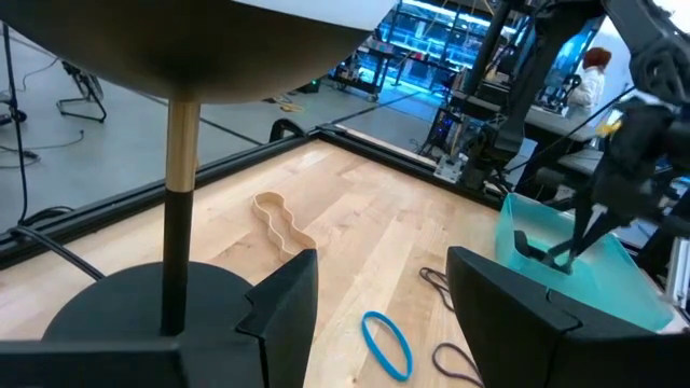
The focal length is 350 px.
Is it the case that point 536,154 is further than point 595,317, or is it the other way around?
point 536,154

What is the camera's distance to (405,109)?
197.15 inches

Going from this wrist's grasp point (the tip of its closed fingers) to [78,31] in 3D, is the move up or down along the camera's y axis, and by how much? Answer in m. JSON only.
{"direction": "up", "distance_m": 0.068}

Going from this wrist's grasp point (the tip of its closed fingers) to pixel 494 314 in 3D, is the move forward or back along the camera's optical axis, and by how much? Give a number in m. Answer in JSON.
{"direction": "back", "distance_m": 0.032}

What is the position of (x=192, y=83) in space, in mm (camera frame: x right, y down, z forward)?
(-55, -41, 124)

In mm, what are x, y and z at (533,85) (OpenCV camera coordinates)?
(339, -205, 635)

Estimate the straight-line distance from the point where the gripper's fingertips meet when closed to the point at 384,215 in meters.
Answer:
0.46

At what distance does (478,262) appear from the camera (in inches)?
3.59

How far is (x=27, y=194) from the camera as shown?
1.66 metres

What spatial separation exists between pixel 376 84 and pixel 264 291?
17.468 feet

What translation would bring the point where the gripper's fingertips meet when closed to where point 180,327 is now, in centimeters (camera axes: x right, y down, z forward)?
(-13.0, 7.4, 13.9)

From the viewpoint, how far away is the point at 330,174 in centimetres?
65.1

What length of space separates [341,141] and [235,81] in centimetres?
68.3

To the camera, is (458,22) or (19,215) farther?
(458,22)

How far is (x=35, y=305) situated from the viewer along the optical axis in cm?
26.5

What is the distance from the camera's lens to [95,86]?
274.6 cm

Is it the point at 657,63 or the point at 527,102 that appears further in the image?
the point at 527,102

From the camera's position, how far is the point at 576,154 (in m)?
1.18

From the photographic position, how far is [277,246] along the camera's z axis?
0.42 meters

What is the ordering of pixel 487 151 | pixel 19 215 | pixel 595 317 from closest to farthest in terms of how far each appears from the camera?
pixel 595 317 → pixel 487 151 → pixel 19 215

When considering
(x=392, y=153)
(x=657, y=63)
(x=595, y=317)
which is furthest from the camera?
(x=392, y=153)

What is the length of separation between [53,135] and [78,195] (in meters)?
0.79

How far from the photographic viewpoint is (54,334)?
22.3 centimetres

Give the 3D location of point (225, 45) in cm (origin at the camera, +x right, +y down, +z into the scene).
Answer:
(-3.8, -4.7, 10.8)

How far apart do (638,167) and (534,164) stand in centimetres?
76.0

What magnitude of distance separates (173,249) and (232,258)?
0.533ft

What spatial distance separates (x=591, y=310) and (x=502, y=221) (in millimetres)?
519
